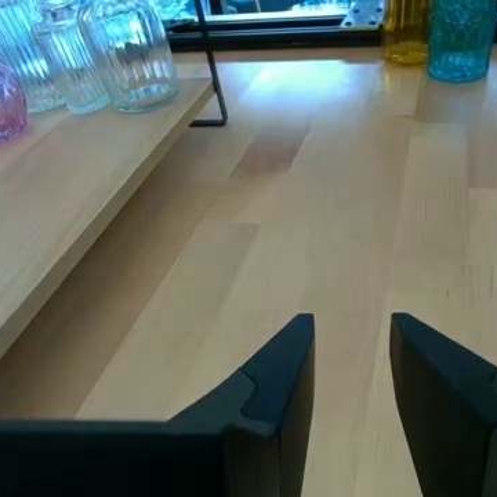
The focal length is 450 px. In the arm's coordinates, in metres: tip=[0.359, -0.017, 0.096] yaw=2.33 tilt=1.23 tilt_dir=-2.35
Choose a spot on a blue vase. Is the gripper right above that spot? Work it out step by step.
Blue vase: pixel (460, 22)
Going straight down, the gripper lands: below the image
Offset right in the image ≈ 0.131 m
Offset up in the image ≈ 0.395 m
Image right, in the arm's axes = (cos(yaw), sin(yaw)) = (cos(2.33), sin(2.33)) = (-0.688, 0.725)
Image up, in the arm's axes = (-sin(yaw), cos(yaw)) = (-0.725, -0.688)
Move = offset right · image right + offset up · image up = 0.131 · (-0.688, 0.725) + 0.395 · (-0.725, -0.688) = (-0.377, -0.177) m
Target = tip + move = (0.359, -0.017) + (-0.377, -0.177) = (-0.018, -0.194) m
Distance to move = √((-0.377)² + (-0.177)²) = 0.416 m
Lined up (within 0.02 m)? 0.416 ≥ 0.02, so no
